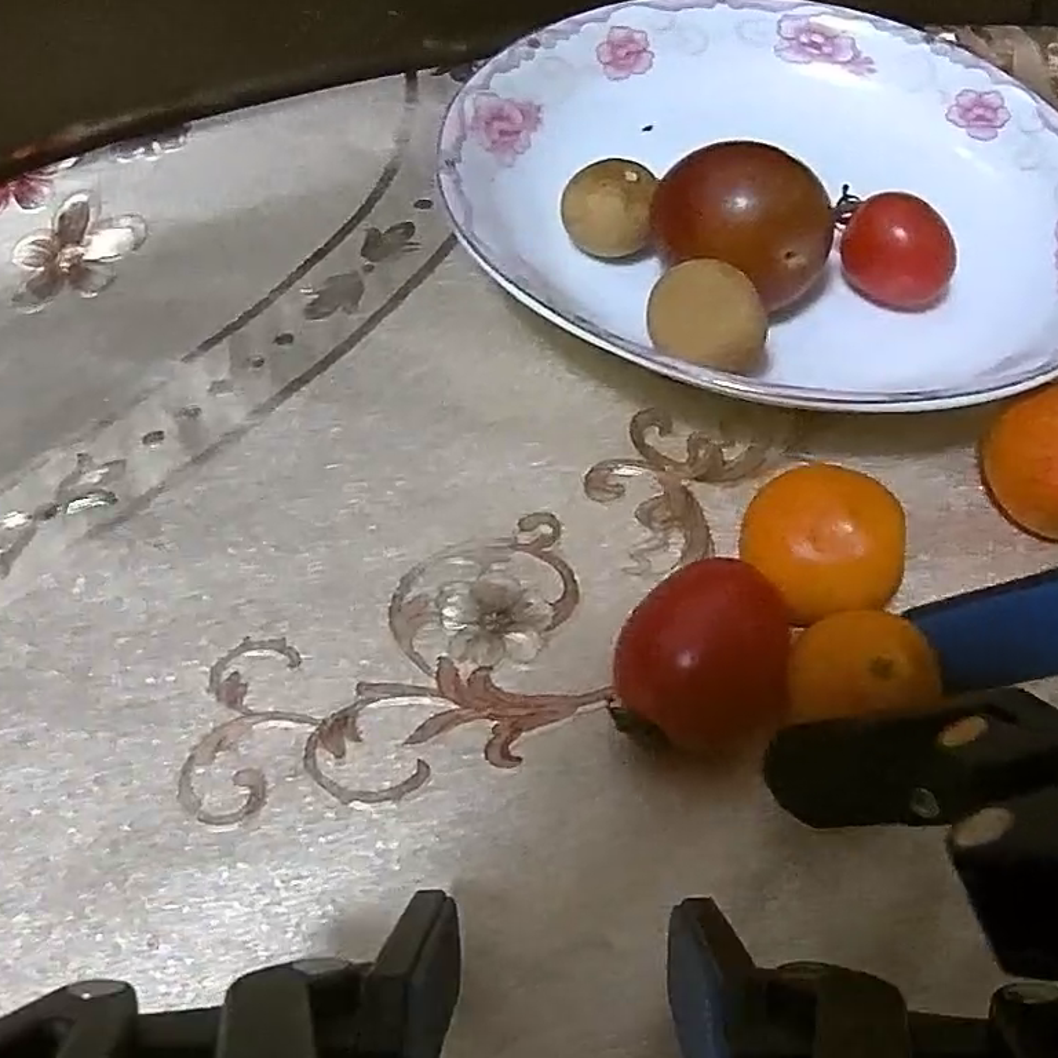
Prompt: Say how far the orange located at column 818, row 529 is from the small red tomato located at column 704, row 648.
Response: They're about 3.4 cm apart.

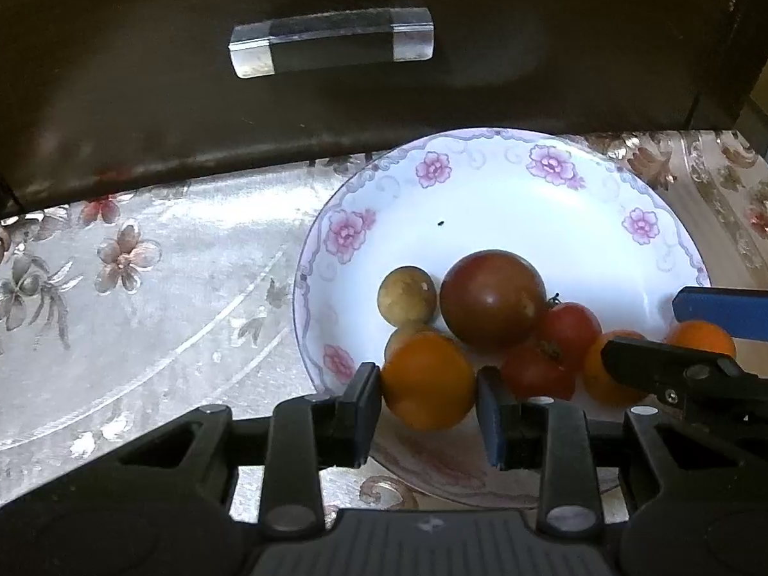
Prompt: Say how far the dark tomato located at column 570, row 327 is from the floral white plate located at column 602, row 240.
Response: They're about 6.9 cm apart.

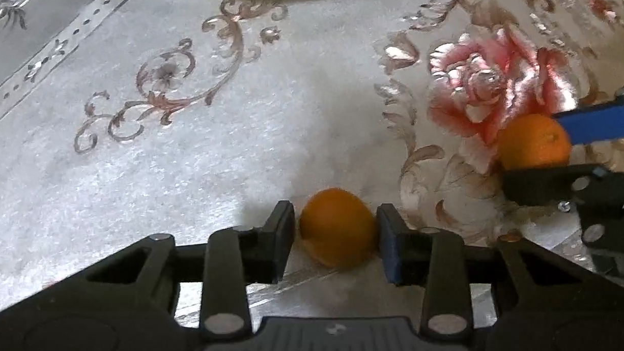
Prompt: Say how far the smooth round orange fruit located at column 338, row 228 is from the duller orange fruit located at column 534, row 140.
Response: They're about 9.4 cm apart.

